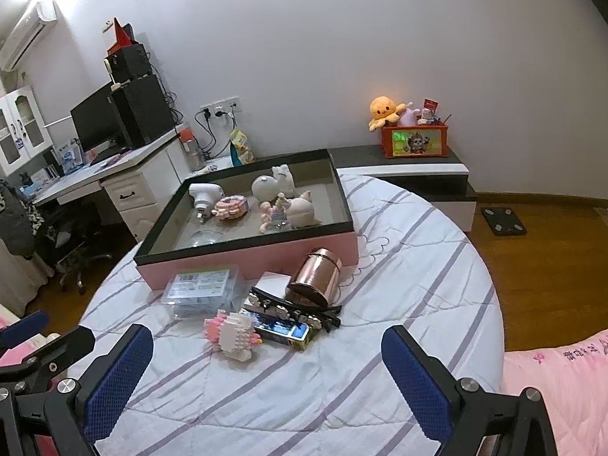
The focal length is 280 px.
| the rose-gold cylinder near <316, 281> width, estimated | 4 centimetres |
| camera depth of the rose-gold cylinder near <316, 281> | 26 centimetres |
